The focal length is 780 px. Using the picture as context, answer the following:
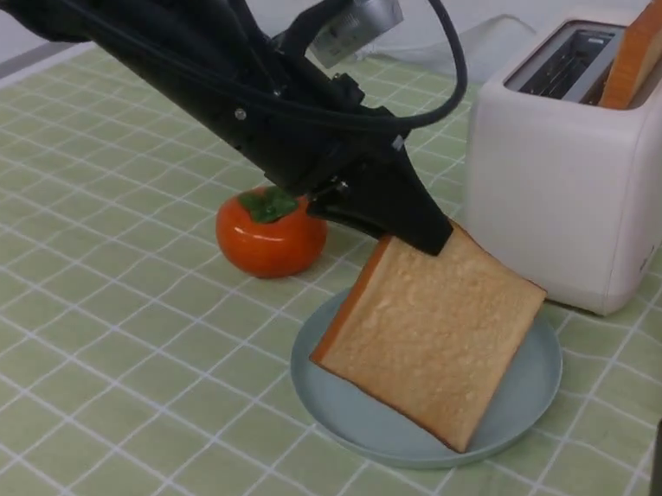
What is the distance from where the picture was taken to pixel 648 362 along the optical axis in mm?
539

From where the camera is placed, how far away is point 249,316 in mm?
627

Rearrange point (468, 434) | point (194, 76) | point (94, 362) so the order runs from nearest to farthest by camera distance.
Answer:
point (194, 76) → point (468, 434) → point (94, 362)

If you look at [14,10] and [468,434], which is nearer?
[14,10]

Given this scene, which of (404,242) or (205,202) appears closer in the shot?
(404,242)

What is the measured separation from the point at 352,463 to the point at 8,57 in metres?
0.892

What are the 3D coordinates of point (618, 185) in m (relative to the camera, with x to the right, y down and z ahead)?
(0.185, -0.041, 0.494)

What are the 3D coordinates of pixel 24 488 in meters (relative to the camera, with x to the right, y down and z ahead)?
(-0.192, 0.152, 0.509)

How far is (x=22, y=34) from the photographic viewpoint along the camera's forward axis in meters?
1.175

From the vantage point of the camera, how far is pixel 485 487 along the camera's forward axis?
470 mm

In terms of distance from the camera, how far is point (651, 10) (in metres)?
0.504

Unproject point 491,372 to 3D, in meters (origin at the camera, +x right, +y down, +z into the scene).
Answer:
(0.099, 0.077, 0.472)

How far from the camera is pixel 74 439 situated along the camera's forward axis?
1.770 ft

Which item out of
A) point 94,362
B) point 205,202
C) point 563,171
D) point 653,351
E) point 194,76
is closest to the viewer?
point 194,76

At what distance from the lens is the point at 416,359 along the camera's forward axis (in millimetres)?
467

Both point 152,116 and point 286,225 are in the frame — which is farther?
point 152,116

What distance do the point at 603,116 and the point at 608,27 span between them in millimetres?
162

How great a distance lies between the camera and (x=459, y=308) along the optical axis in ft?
1.536

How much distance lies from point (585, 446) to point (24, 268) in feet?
1.629

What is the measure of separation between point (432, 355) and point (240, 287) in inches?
9.37

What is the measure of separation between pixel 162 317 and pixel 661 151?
39.4cm

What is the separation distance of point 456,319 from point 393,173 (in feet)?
0.336

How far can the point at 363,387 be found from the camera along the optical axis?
0.466 metres
